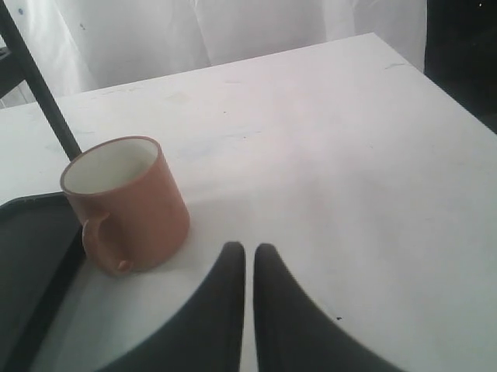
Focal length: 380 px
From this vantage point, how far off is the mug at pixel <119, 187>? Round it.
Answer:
29cm
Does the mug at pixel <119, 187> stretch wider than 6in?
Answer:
No
